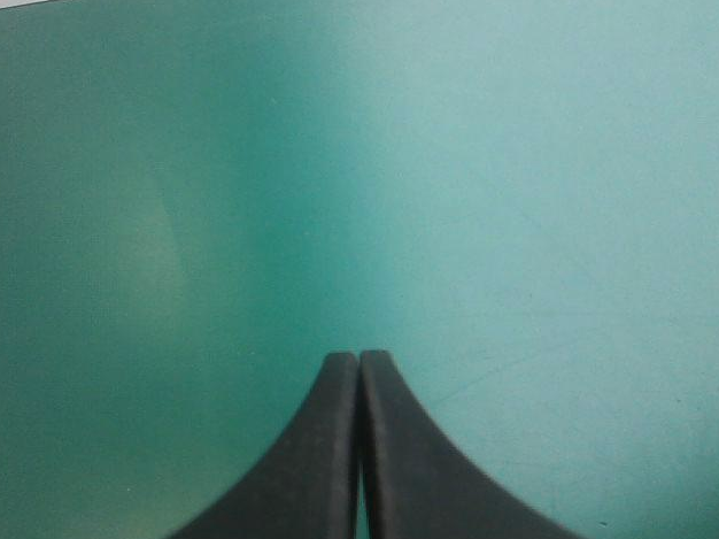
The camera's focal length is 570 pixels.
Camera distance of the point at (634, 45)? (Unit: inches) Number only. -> 15
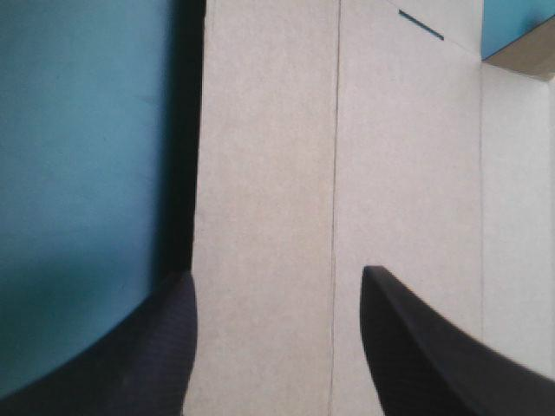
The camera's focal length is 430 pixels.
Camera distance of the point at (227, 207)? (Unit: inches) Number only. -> 8
